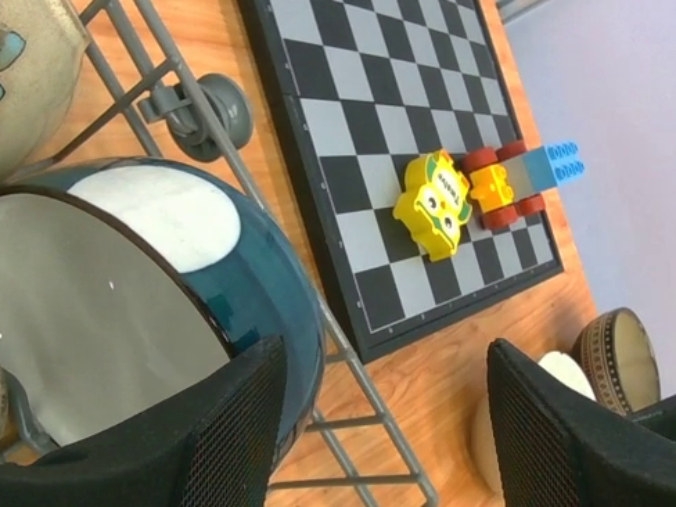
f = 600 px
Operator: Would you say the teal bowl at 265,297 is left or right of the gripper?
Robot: left
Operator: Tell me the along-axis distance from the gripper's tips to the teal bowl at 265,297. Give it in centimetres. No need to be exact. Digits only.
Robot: 1
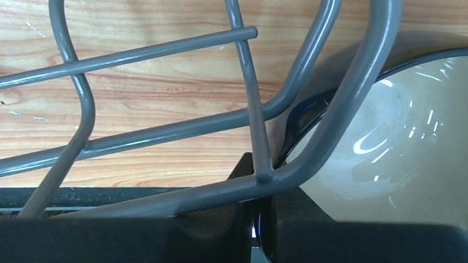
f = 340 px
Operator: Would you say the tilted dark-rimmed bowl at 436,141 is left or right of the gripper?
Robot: right
